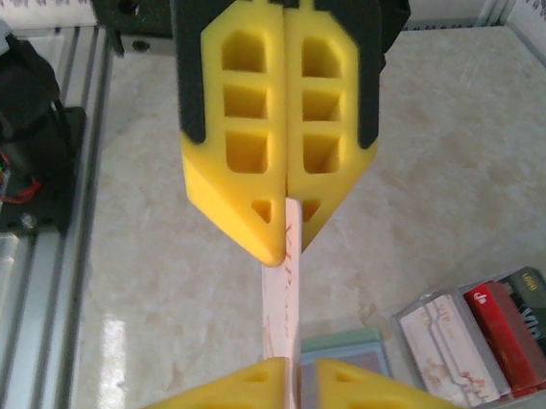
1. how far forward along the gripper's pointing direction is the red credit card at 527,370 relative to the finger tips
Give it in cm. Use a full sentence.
Along where the gripper points, the separation between its tips and the red credit card at 527,370 is 14.7 cm.
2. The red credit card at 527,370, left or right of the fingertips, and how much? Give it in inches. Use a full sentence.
The lateral move that lines the hand up with the red credit card at 527,370 is 7.0 in right.
